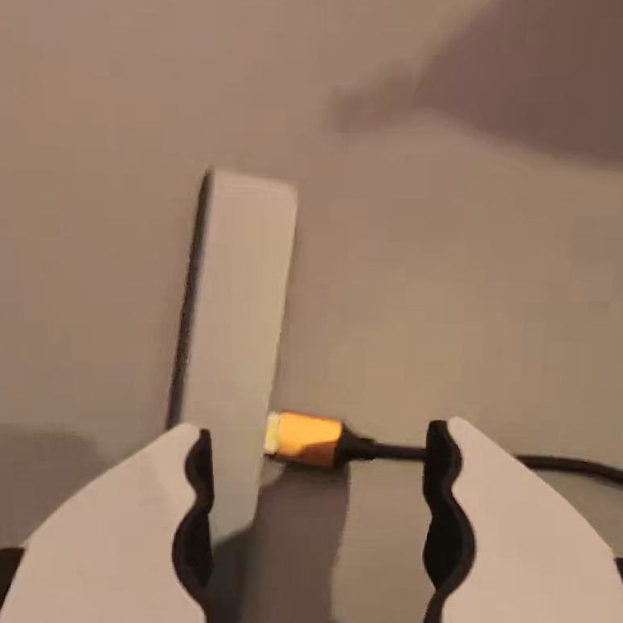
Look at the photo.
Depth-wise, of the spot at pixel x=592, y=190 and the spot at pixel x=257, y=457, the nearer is the spot at pixel x=257, y=457.
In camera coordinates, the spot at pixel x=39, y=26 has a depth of 0.208 meters.
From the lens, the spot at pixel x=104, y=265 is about 0.197 meters away.
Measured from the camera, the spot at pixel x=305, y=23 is 0.218 meters away.
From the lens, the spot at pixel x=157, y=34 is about 0.212 meters away.
